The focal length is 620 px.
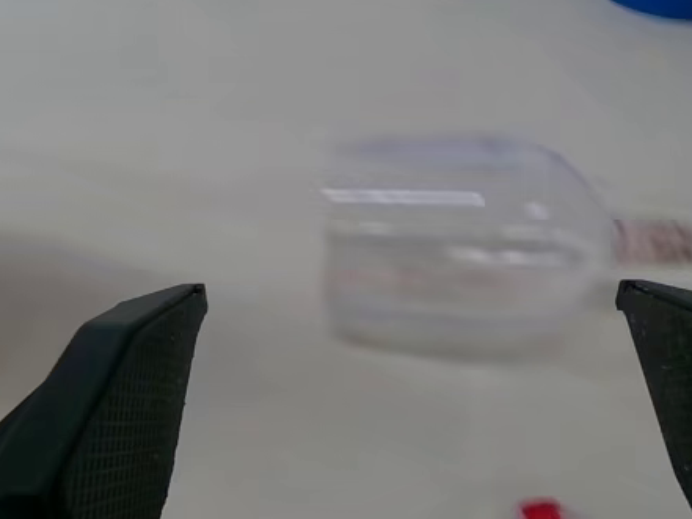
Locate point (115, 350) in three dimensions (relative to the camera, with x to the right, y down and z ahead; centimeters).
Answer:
(-2.7, 1.1, 7.2)

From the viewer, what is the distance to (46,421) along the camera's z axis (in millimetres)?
62

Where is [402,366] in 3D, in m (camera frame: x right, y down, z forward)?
(0.020, 0.037, 0.214)

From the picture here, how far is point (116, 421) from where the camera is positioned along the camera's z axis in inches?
2.65

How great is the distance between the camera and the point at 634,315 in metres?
0.098

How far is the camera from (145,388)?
76mm

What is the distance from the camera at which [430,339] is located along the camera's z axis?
0.735 feet

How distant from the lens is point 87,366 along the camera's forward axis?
0.226 feet

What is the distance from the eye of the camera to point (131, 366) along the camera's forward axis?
72 mm

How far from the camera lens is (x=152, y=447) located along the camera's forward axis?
77 mm

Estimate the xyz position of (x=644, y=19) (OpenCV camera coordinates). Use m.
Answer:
(0.250, -0.201, 0.504)

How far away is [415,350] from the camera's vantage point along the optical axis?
22.0 cm
